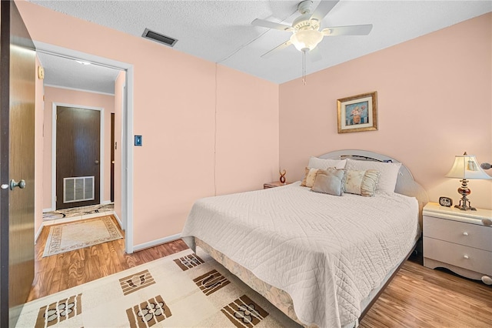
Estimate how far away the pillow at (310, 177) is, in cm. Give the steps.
Opposite edges: (312, 168), (307, 187)
Real size ≈ 28.5 cm
Size in pixels = √((312 − 307)² + (187 − 168)²) = 20 px
Focal length ≈ 210 px
Depth = focal length × real size / size in pixels = 210 × 28.5 / 20 = 299.2 cm
